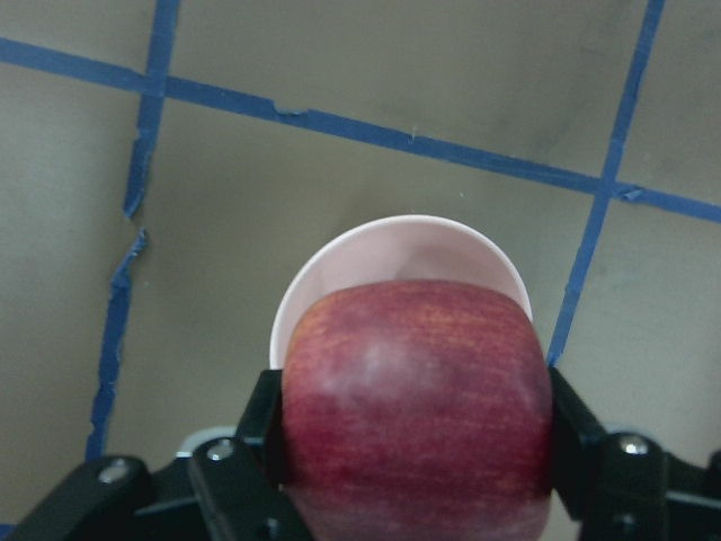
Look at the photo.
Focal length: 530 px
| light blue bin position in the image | No light blue bin in view |
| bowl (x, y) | (337, 272) |
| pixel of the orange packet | Can't see any orange packet |
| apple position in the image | (417, 388) |
